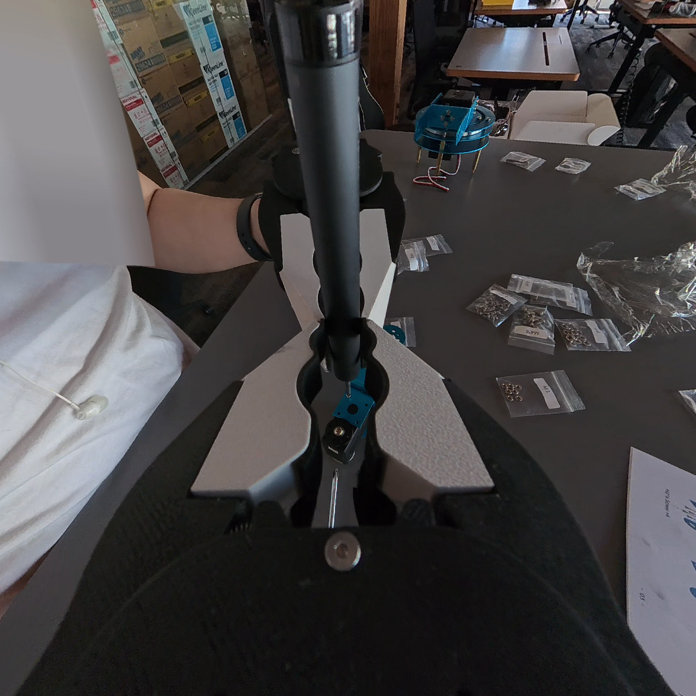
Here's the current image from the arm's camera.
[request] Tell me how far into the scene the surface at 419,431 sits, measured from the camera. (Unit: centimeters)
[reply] Looks like 7.7 centimeters.
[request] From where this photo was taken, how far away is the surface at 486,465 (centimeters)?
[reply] That's 6.8 centimeters.
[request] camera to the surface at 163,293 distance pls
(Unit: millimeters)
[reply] I'd estimate 1315 millimeters.
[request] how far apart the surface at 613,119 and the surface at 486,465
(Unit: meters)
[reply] The distance is about 1.646 meters.
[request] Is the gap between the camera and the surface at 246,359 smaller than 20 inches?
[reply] Yep.
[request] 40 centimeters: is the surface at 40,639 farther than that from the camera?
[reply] Nope.
